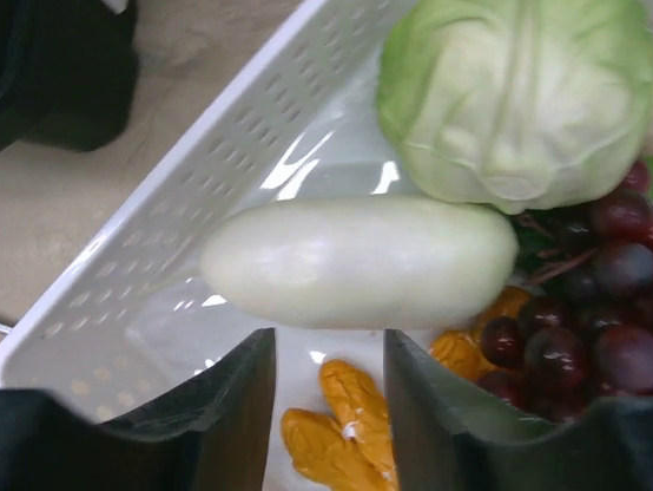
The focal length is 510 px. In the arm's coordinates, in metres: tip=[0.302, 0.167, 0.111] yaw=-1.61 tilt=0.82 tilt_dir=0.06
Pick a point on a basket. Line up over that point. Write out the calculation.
Basket: at (126, 326)
Where the gripper would land: (340, 318)
Offset right in the image ≈ -0.106 m
Offset up in the image ≈ -0.009 m
Image right, in the arm's axes = (cos(yaw), sin(yaw)) = (cos(-1.61), sin(-1.61)) = (-0.039, -0.999)
Image up, in the arm's axes = (-sin(yaw), cos(yaw)) = (0.999, -0.039)
Move = offset right * image right + offset up * image up = -0.106 * (-0.039, -0.999) + (-0.009) * (0.999, -0.039) = (-0.005, 0.106) m
New position = tip + move = (0.302, 0.167) + (-0.005, 0.106) = (0.297, 0.273) m
Length of the move = sqrt((-0.005)^2 + 0.106^2) = 0.106 m
Lined up already (within 0.02 m)? 0.106 >= 0.02, so no
